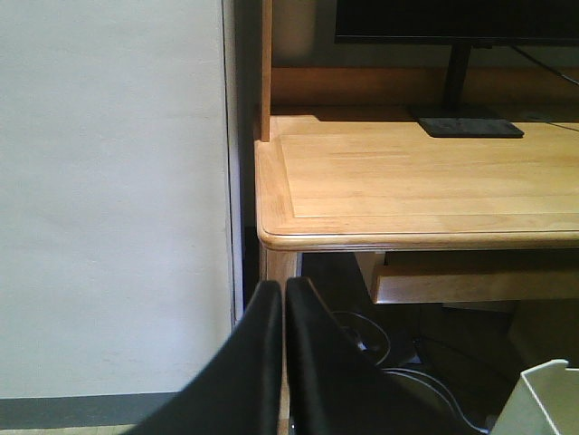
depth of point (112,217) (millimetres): 813
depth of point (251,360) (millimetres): 79
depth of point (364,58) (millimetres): 972
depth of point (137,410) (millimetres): 1046
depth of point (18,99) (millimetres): 701
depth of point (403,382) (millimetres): 1225
